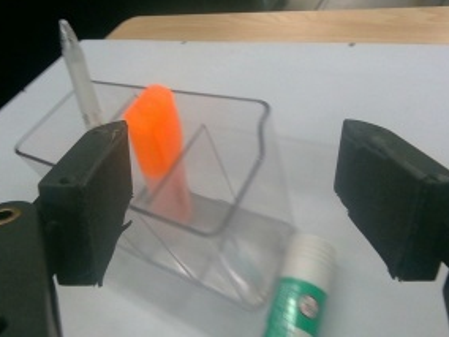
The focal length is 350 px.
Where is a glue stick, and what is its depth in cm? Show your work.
Location: (302, 291)
Opposite edges: (278, 282), (327, 296)
Span in pixels = sqrt((327 - 278)**2 + (296 - 282)**2) = 51 px
True span ~ 2.4 cm
Distance = focal length * true span / span in pixels = 350 * 2.4 / 51 = 16.5 cm
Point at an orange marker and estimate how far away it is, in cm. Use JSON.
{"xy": [150, 116], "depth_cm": 13.9}
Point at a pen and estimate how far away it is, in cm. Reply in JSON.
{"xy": [71, 51], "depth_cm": 19.7}
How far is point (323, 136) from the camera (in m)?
0.26
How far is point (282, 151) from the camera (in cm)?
26.2
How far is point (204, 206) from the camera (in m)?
0.23
